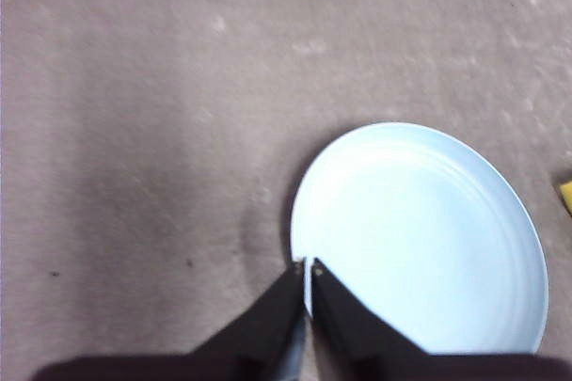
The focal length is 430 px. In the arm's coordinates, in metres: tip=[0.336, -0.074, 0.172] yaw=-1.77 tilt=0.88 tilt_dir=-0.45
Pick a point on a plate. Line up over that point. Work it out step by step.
Plate: at (410, 217)
Going straight down, the gripper lands at: (234, 354)
Error right in the image: about 0.126 m
Error up in the image: about 0.103 m
Image right, in the arm's axes = (cos(yaw), sin(yaw)) = (cos(-1.77), sin(-1.77)) = (-0.198, -0.980)
Image up, in the arm's axes = (-sin(yaw), cos(yaw)) = (0.980, -0.198)
Move = error right * image right + error up * image up = 0.126 * (-0.198, -0.980) + 0.103 * (0.980, -0.198) = (0.076, -0.144) m
Goal = tip + move = (0.336, -0.074) + (0.076, -0.144) = (0.412, -0.218) m
Distance to move = sqrt(0.076^2 + (-0.144)^2) = 0.163 m
Lined up before moving (within 0.02 m)? 0.163 >= 0.02, so no
